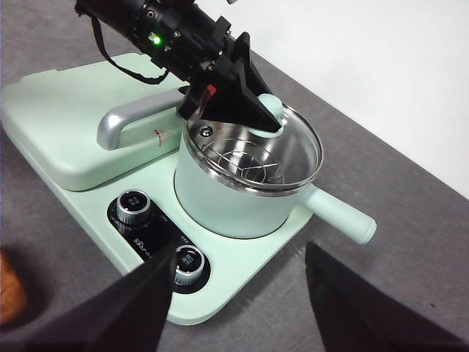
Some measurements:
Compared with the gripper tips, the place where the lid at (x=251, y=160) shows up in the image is higher.
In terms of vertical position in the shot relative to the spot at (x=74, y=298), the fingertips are further up.
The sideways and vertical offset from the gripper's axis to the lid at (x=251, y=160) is 1.4 centimeters right and 6.0 centimeters down.
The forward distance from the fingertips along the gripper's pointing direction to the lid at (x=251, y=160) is 28.2 centimeters.
